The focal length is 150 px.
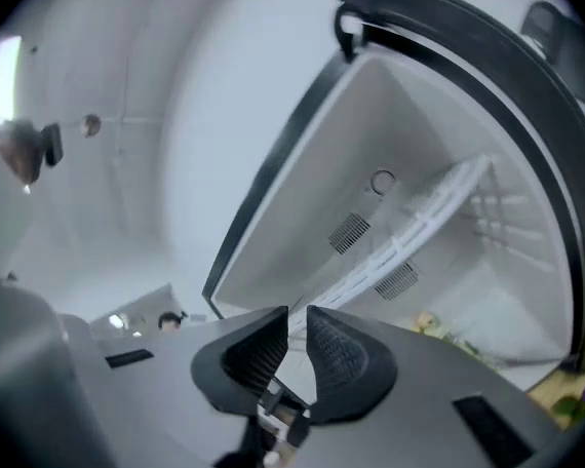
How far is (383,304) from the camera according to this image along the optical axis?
304 millimetres

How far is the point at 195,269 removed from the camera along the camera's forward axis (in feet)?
4.641

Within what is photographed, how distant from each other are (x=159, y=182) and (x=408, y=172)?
206.4 centimetres

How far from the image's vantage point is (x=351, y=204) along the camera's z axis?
273mm

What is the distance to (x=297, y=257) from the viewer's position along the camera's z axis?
0.321 meters

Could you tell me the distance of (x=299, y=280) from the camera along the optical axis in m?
0.336

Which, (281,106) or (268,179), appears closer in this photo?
(268,179)

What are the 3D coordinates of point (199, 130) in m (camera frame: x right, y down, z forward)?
(-0.606, -0.669, 0.810)

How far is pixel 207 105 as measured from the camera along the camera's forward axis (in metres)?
0.714

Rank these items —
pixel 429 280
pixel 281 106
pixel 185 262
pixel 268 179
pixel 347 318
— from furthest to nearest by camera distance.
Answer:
pixel 185 262 → pixel 281 106 → pixel 429 280 → pixel 268 179 → pixel 347 318

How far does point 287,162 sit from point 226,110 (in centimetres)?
88.9

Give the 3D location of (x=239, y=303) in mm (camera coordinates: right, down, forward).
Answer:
(-96, 126, 260)

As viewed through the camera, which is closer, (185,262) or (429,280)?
(429,280)

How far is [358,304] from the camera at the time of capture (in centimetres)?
33.6

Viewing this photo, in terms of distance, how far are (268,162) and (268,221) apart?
2.23 inches

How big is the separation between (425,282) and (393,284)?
6.7 cm

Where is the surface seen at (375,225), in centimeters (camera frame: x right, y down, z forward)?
(15.4, -1.6, 26.8)

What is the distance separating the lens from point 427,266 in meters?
0.241

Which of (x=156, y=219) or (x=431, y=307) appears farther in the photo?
(x=156, y=219)

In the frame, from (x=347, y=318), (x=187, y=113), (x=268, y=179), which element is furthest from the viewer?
(x=187, y=113)

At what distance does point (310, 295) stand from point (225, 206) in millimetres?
756

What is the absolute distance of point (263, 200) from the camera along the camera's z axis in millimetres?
135

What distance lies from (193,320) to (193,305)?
7.54 inches
